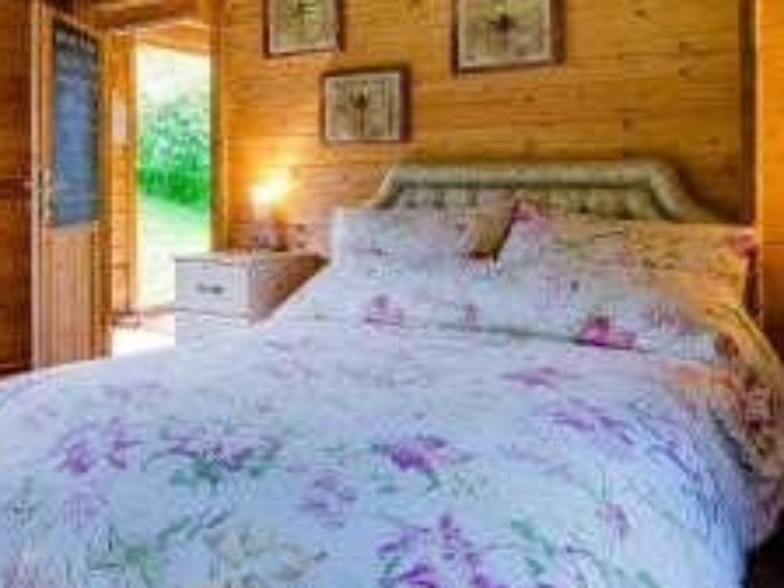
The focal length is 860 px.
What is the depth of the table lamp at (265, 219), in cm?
406.6
